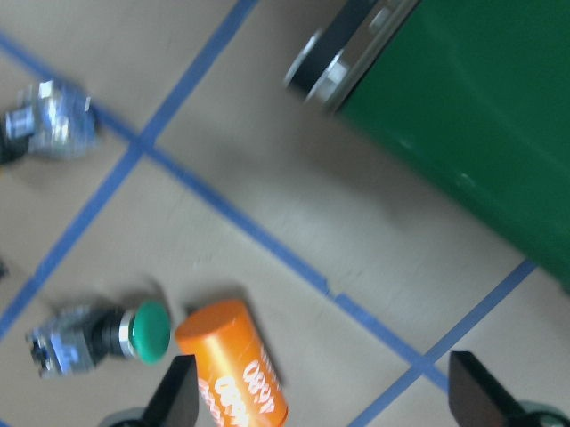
the orange cylinder at (238, 382) offset from the jaw tips along pointing direction: 4 inches.
Wrist camera up/down from the tool axis toward the orange cylinder at (238, 382): Down.
